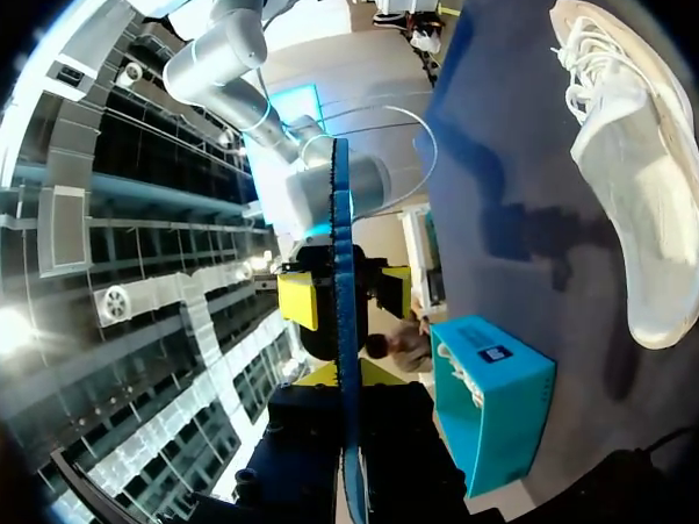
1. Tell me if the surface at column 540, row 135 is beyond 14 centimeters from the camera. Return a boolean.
True
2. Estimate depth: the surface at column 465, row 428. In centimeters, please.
About 50.6 centimeters
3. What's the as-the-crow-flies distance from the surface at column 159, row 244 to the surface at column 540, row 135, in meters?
About 5.576 meters
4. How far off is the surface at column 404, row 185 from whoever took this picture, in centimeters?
About 210.7 centimeters
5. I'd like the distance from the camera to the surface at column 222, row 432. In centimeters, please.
About 384.6 centimeters
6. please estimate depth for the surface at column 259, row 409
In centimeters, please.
About 535.0 centimeters
